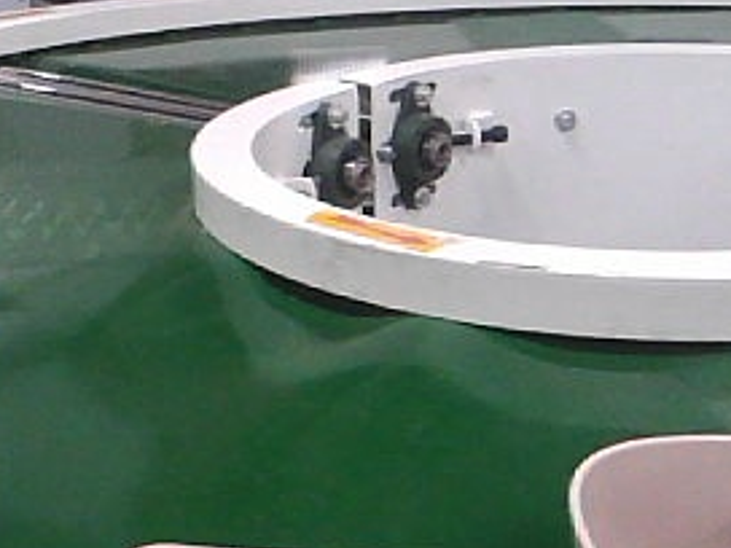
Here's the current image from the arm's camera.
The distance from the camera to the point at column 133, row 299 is 70 cm.
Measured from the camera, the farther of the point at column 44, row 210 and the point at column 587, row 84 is the point at column 587, row 84.
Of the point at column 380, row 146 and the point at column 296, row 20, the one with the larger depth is the point at column 296, row 20.
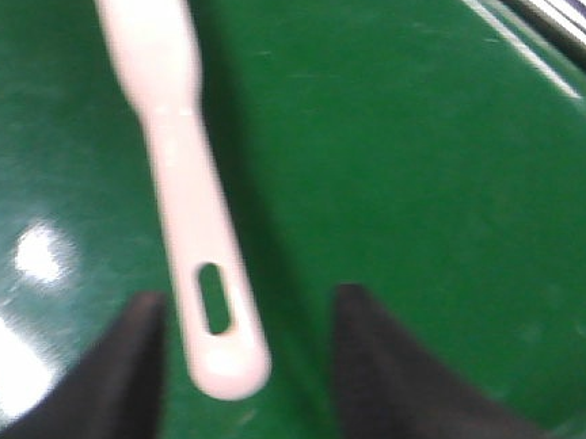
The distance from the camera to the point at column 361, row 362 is 10 cm.
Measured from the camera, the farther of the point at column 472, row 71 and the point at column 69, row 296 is the point at column 472, row 71.
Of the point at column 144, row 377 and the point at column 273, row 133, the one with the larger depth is the point at column 273, row 133.
